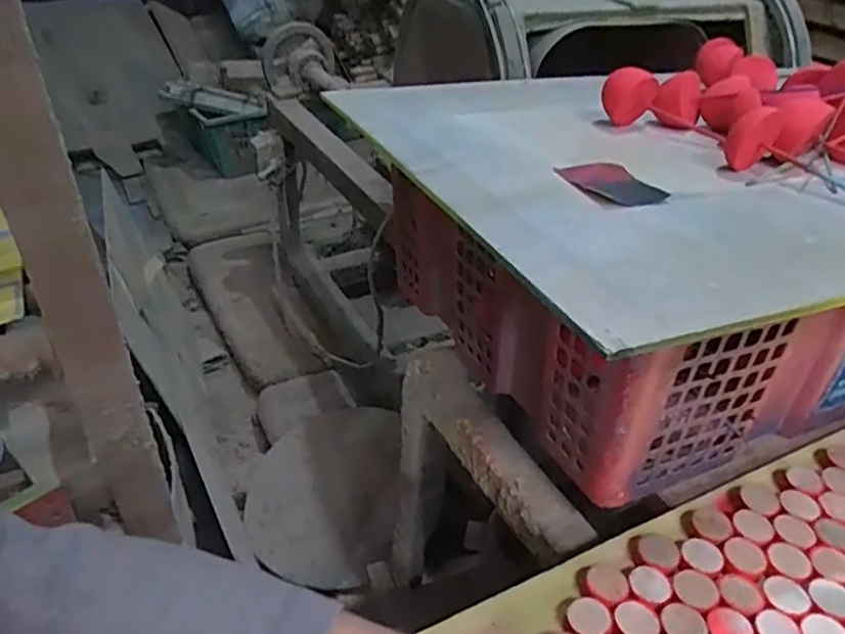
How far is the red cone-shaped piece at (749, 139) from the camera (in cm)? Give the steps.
Edge pixels: (725, 158), (780, 112)
Physical size ~ 4.3 cm
Size in pixels = sqrt((780 - 725)**2 + (158 - 112)**2) = 72 px
Focal length ~ 650 px
Distance = focal length * physical size / size in pixels = 650 * 4.3 / 72 = 38.8 cm
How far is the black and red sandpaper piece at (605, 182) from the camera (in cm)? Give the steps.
Edge pixels: (554, 169), (670, 194)
Physical size ~ 6.7 cm
Size in pixels = sqrt((670 - 554)**2 + (194 - 169)**2) = 119 px
Distance = focal length * physical size / size in pixels = 650 * 6.7 / 119 = 36.6 cm
